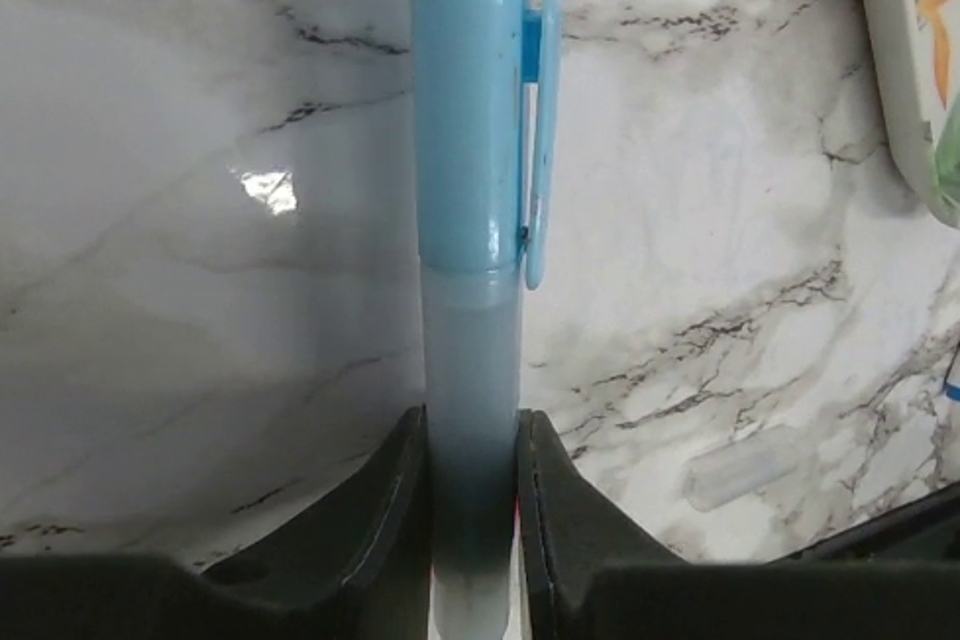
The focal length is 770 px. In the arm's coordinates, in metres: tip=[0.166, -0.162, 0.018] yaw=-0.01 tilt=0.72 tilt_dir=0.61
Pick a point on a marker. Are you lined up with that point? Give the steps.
Marker: pixel (481, 46)
Spot straight below the gripper: (453, 406)
Error right in the image ≈ -0.014 m, after correcting for the viewing angle (in raw pixels, the point is right of the landing spot)
Error up in the image ≈ 0.073 m
Image right, in the arm's axes = (cos(yaw), sin(yaw)) = (cos(-0.01), sin(-0.01)) = (1.000, -0.010)
Image up, in the arm's axes = (-sin(yaw), cos(yaw)) = (0.010, 1.000)
Move = error right × image right + error up × image up = -0.014 × (1.000, -0.010) + 0.073 × (0.010, 1.000) = (-0.013, 0.073) m
Target = tip + move = (0.166, -0.162) + (-0.013, 0.073) = (0.153, -0.089) m
Distance to move = √((-0.013)² + 0.073²) = 0.074 m
Lined up (within 0.02 m)? 0.074 ≥ 0.02, so no
